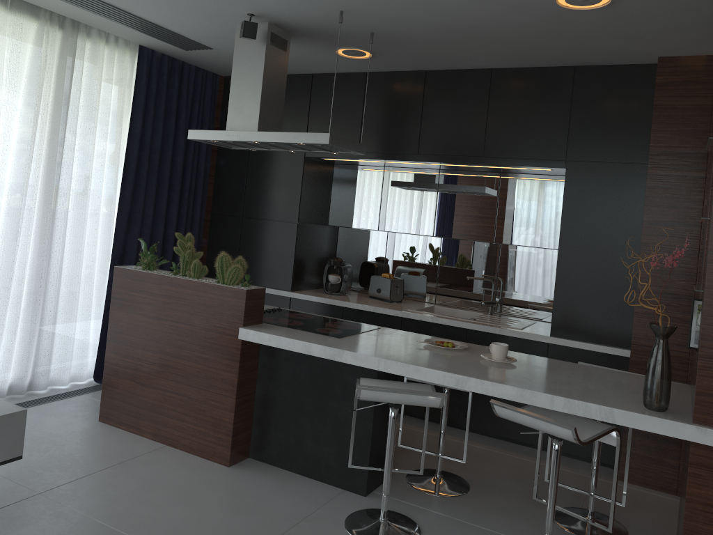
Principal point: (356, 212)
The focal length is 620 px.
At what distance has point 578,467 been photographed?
12.5ft

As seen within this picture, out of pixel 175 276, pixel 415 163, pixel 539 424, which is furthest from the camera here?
pixel 415 163

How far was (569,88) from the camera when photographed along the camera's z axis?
160 inches

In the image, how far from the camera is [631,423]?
7.84 feet

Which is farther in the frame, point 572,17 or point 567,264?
point 567,264

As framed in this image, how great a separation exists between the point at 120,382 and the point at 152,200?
163 cm

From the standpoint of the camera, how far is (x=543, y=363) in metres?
3.15

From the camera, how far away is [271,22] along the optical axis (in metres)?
3.78

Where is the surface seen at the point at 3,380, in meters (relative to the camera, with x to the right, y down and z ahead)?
(-2.30, 1.09, 4.00)

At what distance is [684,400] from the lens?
2.65m

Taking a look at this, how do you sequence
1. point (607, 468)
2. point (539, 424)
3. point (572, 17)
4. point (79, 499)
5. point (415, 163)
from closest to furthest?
1. point (539, 424)
2. point (79, 499)
3. point (572, 17)
4. point (607, 468)
5. point (415, 163)

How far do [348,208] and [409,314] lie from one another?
125 centimetres

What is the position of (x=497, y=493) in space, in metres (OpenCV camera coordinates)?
(0.76, 1.52, 3.33)

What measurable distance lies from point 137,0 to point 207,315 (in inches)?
74.0

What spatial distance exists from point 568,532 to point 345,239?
3122 mm

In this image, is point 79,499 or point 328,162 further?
point 328,162

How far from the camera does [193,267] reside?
11.7ft

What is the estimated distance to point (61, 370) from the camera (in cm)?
438

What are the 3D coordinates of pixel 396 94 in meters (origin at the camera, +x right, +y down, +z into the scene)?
(0.30, -0.89, 4.66)

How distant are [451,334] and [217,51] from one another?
2705mm

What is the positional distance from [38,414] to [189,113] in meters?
2.55

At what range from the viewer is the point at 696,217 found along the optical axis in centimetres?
356

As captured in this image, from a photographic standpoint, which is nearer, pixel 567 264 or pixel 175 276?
pixel 175 276
